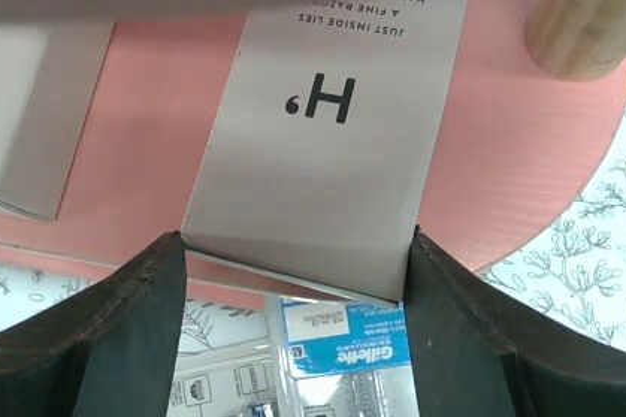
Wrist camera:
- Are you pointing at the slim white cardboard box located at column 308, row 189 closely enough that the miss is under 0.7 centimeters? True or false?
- False.
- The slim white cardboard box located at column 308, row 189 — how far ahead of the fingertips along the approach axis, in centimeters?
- 0.5 centimeters.
